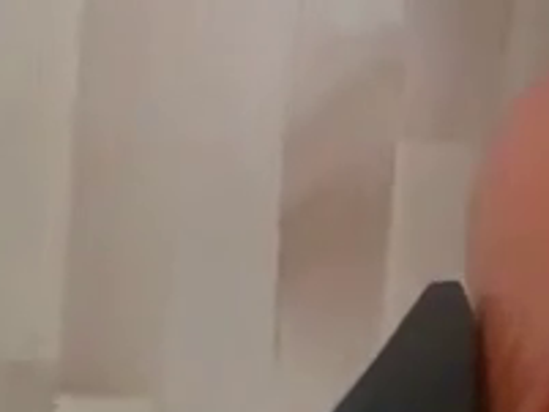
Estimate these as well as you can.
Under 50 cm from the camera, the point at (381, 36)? yep
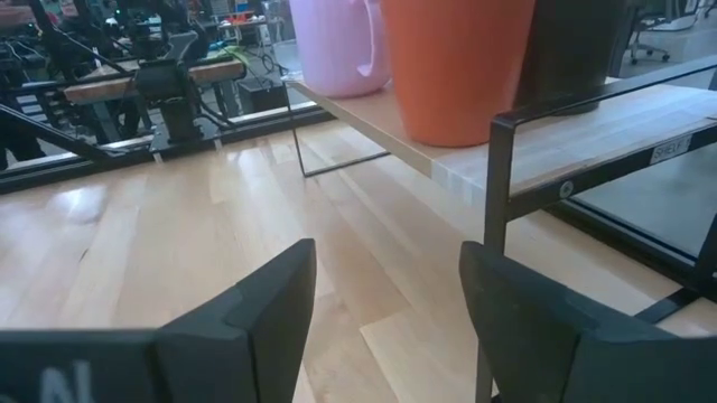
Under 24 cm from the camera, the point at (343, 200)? nope
